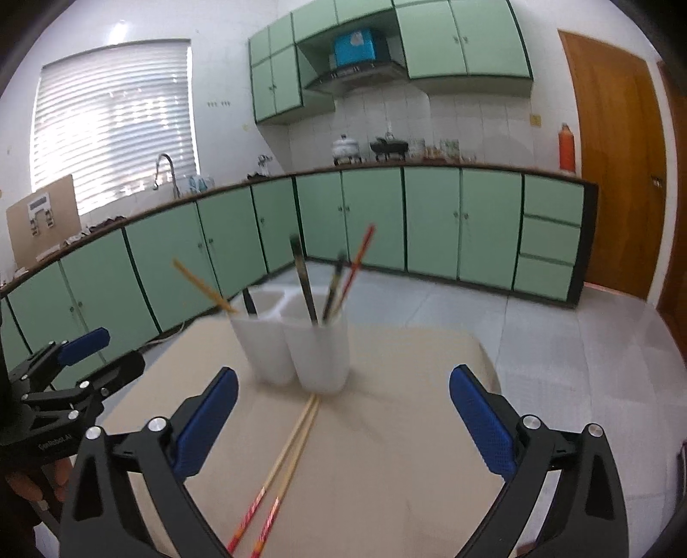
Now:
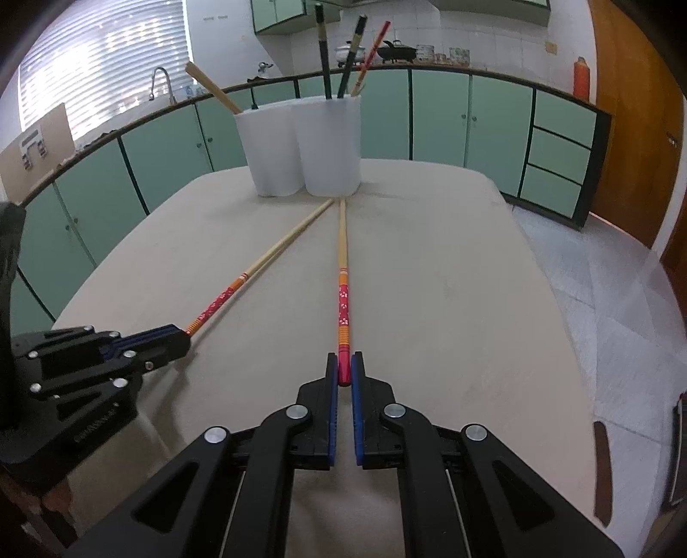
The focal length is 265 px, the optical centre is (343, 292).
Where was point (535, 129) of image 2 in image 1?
[525, 218]
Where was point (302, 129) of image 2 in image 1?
[290, 342]
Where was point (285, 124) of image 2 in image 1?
[275, 335]
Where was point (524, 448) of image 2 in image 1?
out of view
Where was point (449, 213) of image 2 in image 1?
[427, 417]
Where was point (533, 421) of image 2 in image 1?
out of view
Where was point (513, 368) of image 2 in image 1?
out of view
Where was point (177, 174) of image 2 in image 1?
[178, 273]
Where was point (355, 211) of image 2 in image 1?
[343, 418]
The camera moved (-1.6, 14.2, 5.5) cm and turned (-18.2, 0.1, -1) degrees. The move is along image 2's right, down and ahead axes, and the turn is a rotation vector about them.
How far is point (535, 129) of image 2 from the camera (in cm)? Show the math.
Match in image 1: (525, 218)
Lens distortion: too large to triangulate
Estimated depth ~ 93.1 cm
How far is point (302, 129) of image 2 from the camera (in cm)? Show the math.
Match in image 1: (290, 342)
Lens distortion: too large to triangulate
Estimated depth ~ 25.2 cm
